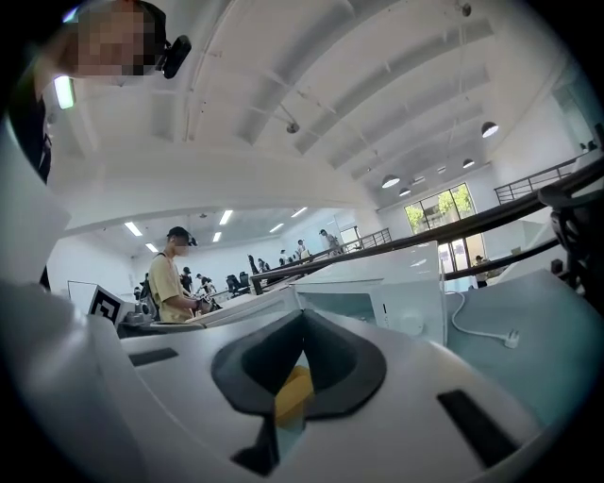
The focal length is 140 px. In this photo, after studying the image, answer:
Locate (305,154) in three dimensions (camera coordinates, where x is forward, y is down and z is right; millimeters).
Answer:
(3622, -2402, 47)

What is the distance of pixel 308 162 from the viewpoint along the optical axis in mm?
3770

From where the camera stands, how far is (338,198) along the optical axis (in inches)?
165.75

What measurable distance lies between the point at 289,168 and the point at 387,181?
258.9 cm

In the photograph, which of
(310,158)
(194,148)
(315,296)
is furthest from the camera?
(310,158)

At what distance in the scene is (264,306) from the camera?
0.429 m

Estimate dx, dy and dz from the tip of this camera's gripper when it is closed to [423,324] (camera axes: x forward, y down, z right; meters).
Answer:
(0.056, 0.077, 0.192)

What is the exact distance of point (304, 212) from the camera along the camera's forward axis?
523.3 centimetres

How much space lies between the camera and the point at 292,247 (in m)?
5.245

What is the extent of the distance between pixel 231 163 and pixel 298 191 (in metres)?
1.575

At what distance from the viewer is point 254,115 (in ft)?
6.904

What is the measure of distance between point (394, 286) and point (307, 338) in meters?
0.188

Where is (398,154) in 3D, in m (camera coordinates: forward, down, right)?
(3.905, -2.946, 3.255)

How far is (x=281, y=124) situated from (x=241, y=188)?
1.645 meters

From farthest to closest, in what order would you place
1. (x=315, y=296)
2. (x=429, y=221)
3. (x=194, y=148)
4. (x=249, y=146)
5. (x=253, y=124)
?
(x=429, y=221) > (x=249, y=146) > (x=253, y=124) > (x=194, y=148) > (x=315, y=296)

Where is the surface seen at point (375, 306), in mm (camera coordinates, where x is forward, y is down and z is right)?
(271, 142, 153)

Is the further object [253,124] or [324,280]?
[253,124]

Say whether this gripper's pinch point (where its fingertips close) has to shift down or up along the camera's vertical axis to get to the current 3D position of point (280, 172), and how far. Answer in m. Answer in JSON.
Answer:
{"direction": "up", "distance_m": 1.602}

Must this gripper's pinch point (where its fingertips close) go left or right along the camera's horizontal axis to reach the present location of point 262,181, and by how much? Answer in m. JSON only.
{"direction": "left", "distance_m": 0.808}

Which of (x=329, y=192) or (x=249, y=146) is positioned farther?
(x=329, y=192)

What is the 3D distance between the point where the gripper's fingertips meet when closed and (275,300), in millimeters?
386

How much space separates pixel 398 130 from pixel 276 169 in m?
3.627

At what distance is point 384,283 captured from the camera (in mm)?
227

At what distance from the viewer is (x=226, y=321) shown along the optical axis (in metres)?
0.362

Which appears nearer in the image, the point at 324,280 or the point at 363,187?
the point at 324,280

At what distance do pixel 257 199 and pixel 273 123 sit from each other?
1.638 m

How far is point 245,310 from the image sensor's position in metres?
0.397
